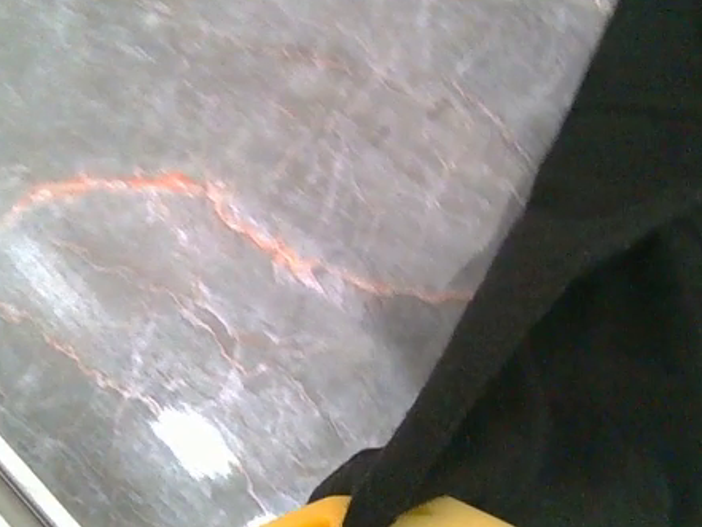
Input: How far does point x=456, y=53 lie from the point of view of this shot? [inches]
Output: 8.9 in
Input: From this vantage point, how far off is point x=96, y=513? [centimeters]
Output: 22.3 cm
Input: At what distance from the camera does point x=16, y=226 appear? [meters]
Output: 0.234 m
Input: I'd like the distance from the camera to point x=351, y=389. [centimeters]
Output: 22.0 cm
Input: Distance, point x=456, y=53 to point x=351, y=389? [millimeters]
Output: 126 mm
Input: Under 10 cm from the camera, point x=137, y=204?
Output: No
